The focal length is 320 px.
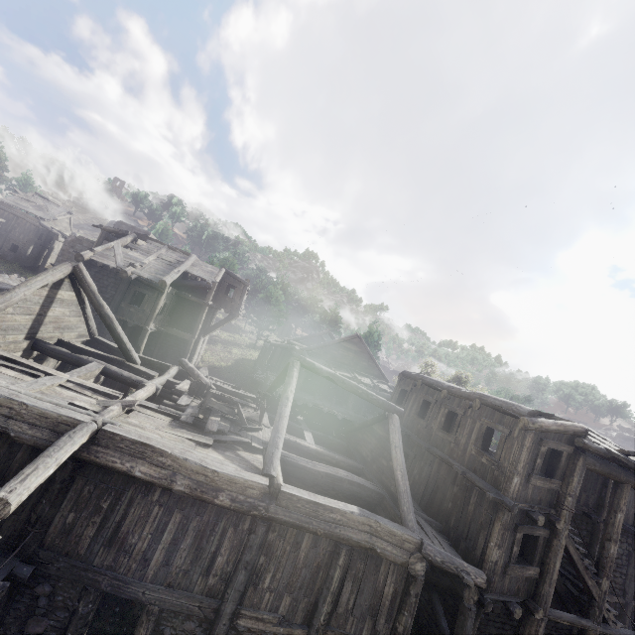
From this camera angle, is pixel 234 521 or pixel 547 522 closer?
pixel 234 521

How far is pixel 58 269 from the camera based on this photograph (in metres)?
11.2

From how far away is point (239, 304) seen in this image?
2628 cm

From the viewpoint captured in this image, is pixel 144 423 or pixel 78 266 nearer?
pixel 144 423

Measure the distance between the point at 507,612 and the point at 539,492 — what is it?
5995 millimetres

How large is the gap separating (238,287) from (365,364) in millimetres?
13011

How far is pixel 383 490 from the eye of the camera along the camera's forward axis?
11422mm

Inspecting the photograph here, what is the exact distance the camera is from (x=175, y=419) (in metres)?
10.2

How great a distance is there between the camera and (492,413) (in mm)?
11953

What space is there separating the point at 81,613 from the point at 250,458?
4.79 m

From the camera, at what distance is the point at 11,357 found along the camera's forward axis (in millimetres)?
9438

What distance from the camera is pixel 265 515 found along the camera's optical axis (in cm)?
817

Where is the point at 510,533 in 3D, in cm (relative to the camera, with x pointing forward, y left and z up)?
(1015, -617, -690)

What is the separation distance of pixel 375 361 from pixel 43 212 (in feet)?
144

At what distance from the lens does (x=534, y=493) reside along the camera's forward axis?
1045 centimetres

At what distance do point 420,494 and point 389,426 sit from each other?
11.2ft

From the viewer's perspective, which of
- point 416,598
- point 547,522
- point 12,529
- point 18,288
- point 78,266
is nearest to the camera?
point 12,529

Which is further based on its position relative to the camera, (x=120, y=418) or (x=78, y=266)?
(x=78, y=266)

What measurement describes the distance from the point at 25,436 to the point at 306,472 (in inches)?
299

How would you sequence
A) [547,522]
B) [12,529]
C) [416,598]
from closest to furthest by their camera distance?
[12,529]
[416,598]
[547,522]

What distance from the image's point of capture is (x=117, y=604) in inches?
373

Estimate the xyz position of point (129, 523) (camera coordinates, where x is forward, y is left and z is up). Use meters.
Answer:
(7.60, 4.50, -4.93)

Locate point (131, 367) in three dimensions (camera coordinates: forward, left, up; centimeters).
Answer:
(1354, 793, -214)
